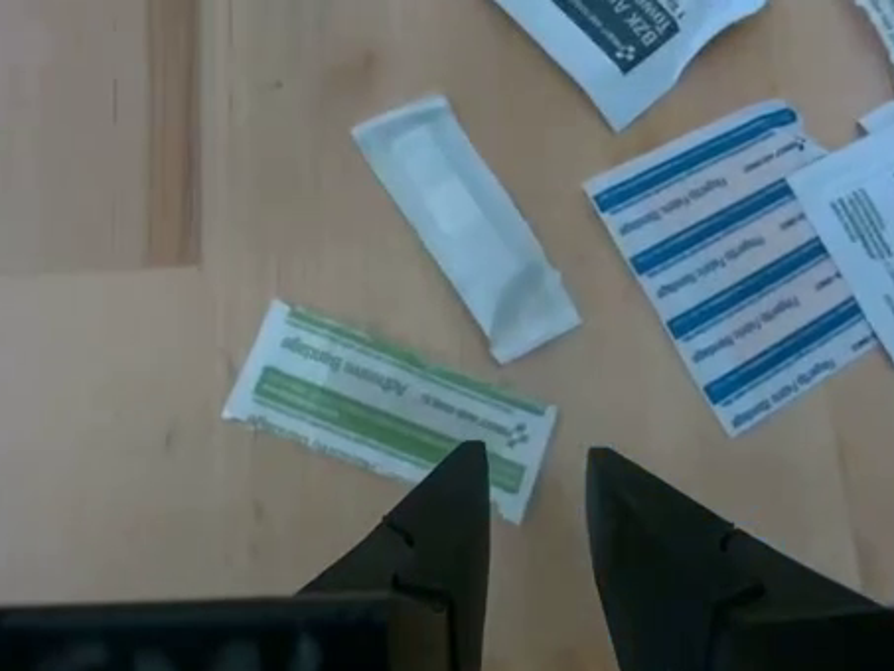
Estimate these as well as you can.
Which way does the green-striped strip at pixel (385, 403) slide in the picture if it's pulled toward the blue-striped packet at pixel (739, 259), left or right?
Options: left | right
right
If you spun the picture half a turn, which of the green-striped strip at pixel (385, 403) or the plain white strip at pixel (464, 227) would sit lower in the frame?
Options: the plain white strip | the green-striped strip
the plain white strip
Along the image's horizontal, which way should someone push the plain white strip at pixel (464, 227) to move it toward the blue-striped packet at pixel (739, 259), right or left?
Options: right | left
right
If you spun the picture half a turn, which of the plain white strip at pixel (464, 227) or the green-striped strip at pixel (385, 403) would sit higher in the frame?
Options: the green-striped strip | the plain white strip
the green-striped strip
